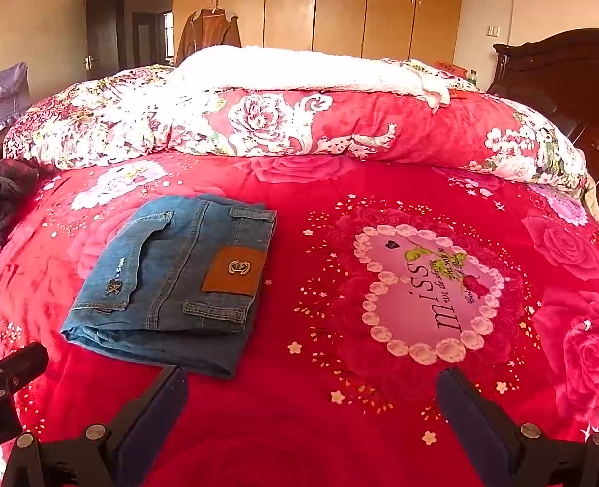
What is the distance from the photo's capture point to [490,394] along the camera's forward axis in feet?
0.702

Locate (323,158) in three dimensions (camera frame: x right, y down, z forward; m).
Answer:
(0.050, -0.182, 0.615)

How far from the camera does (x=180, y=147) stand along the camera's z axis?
2.113 ft

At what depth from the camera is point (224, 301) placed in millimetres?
258

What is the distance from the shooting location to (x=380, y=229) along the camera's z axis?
1.389 feet

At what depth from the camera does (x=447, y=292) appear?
1.058ft

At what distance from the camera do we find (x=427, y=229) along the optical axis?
43.0 cm

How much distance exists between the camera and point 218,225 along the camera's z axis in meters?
0.352

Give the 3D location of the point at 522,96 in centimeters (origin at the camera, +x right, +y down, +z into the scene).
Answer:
(116.5, -84.8, 111.8)

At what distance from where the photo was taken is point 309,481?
16.4 centimetres

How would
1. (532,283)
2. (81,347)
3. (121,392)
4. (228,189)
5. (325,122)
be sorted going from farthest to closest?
(325,122) → (228,189) → (532,283) → (81,347) → (121,392)

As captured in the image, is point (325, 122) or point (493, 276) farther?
point (325, 122)

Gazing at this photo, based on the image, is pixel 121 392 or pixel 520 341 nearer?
pixel 121 392

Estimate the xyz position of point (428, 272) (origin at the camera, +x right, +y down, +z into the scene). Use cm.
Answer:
(16.2, 3.4, 34.9)

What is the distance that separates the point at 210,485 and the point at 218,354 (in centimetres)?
11.3

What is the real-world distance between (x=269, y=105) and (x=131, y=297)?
1.556 feet

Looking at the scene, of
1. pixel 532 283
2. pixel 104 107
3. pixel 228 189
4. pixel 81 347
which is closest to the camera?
pixel 81 347

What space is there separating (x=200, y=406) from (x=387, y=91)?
2.113 ft

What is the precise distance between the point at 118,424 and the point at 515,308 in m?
0.411

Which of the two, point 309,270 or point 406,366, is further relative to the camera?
point 309,270

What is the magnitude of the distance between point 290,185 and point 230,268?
259 mm

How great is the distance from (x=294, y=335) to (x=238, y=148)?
464 mm

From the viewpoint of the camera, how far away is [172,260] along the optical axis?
0.963ft
